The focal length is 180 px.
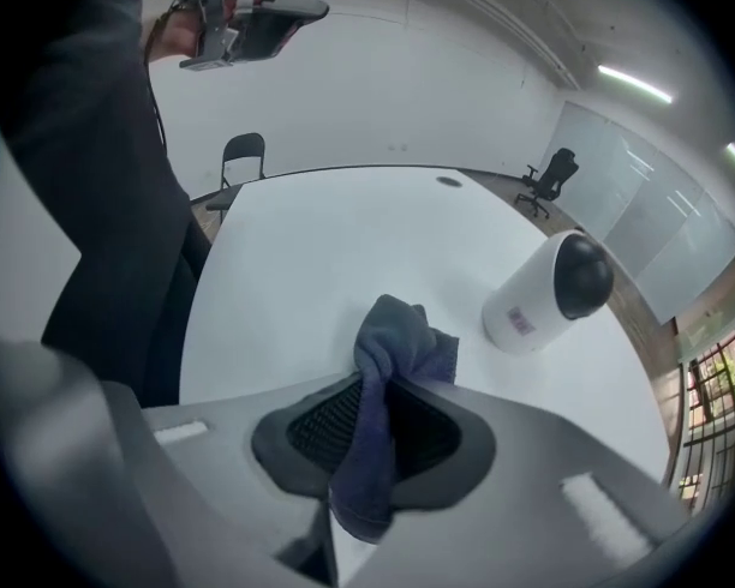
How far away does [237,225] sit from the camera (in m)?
0.237

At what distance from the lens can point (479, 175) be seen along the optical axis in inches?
101.88

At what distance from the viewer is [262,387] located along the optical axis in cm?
11.9

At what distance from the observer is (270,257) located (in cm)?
19.6

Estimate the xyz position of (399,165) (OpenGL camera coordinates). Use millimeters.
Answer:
(454, 1906, -2299)

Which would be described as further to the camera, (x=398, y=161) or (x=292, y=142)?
(x=398, y=161)

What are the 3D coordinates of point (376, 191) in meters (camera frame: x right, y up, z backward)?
(0.015, 0.180, -0.291)

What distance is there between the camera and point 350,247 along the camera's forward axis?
0.659ft

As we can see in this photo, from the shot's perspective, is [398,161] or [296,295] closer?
[296,295]

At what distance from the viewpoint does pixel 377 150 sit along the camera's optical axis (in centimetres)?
206.9

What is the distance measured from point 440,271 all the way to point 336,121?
255.8cm

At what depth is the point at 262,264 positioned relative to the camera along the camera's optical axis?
18.9 centimetres

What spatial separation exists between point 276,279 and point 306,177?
0.947ft

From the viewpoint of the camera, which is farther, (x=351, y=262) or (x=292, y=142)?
(x=292, y=142)

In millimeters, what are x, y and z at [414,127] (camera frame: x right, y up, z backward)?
(619, 2257, -1871)

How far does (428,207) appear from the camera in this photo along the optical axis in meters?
0.264

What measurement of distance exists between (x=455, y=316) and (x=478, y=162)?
376.4 centimetres

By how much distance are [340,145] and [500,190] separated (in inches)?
100.30

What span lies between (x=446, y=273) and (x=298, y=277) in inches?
6.05

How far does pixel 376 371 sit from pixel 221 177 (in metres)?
1.740

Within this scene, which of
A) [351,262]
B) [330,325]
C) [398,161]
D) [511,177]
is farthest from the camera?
[511,177]

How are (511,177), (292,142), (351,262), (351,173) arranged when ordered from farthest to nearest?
(511,177) > (292,142) > (351,173) > (351,262)

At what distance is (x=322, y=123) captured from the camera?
64.16 inches
